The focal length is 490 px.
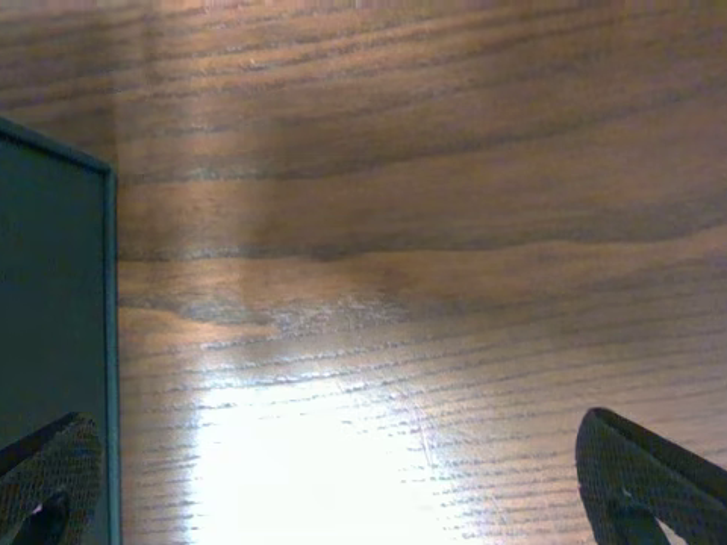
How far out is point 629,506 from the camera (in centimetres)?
7.8

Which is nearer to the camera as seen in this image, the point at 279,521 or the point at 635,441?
the point at 635,441

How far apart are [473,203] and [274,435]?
3.66 inches

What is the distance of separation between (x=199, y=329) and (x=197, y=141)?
59 mm

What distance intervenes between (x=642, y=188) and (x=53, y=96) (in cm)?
18.5

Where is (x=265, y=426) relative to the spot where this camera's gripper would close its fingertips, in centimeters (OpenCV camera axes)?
(-2.4, 1.3, 5.6)

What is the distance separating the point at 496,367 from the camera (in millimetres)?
149

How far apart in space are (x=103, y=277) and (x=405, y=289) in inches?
3.56

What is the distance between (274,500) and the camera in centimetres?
15.1

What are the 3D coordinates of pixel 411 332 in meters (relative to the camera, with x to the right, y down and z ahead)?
(0.014, 0.018, 0.150)

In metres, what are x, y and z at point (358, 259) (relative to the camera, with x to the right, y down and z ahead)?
(-0.002, -0.004, 0.150)

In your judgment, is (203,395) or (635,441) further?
(203,395)

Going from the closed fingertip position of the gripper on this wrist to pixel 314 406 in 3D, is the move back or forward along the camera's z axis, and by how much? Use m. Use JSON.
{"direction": "forward", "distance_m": 0.056}

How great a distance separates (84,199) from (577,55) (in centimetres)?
15.0

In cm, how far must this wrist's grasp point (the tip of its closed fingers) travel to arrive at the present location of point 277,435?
6.1

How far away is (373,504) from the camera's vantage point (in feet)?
0.492

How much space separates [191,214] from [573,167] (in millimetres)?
116

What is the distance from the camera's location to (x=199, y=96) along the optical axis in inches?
5.94

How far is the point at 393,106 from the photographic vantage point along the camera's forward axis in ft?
0.491

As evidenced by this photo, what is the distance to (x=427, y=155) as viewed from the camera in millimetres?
149

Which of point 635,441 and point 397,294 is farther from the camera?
point 397,294

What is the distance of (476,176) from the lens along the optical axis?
14.9 centimetres

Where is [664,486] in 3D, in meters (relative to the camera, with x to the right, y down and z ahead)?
(0.042, 0.030, 0.071)

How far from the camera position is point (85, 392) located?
0.130 meters

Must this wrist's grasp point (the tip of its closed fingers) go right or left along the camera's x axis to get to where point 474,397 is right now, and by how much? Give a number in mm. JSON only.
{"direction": "right", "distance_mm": 40}
